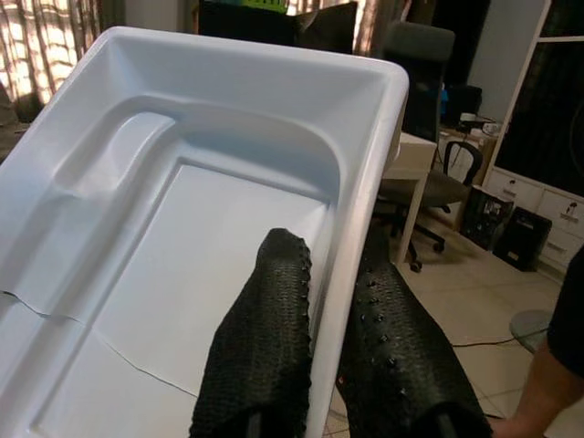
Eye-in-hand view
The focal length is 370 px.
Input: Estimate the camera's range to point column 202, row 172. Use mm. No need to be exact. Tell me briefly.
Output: Looks like 150 mm.
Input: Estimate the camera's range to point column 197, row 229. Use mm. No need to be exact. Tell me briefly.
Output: Looks like 139 mm.
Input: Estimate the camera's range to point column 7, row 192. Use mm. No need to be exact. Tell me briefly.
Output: Looks like 122 mm.
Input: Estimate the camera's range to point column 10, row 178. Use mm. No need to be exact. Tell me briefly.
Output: Looks like 122 mm.
